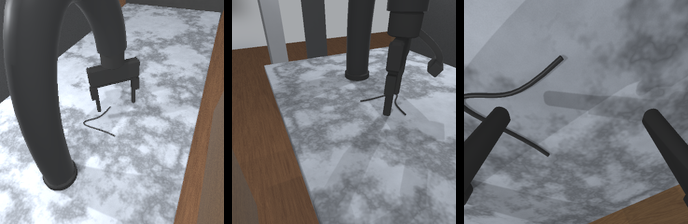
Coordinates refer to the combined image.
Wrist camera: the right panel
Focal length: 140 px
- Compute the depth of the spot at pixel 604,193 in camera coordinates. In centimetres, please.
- ~27.0 centimetres
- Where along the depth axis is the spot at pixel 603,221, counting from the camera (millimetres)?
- ~582 millimetres
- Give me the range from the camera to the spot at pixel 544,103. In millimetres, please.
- ~154 millimetres
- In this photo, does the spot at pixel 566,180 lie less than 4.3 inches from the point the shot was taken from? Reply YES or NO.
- NO
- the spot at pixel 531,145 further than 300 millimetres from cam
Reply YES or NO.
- NO
